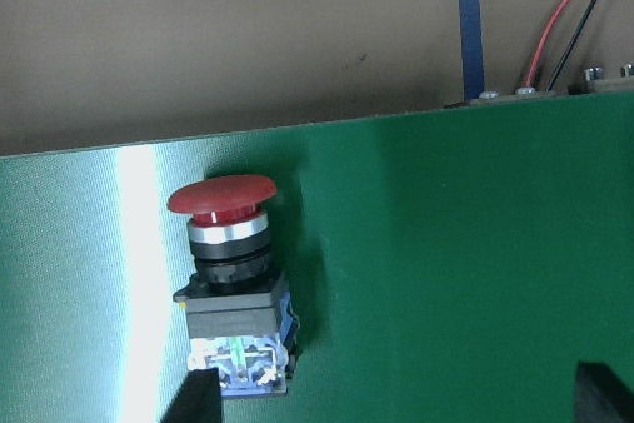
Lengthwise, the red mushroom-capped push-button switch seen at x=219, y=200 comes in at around 1.5 inches.
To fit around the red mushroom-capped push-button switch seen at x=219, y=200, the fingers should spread 0.7 inches.
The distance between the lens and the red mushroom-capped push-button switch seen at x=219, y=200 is 8.3 inches.
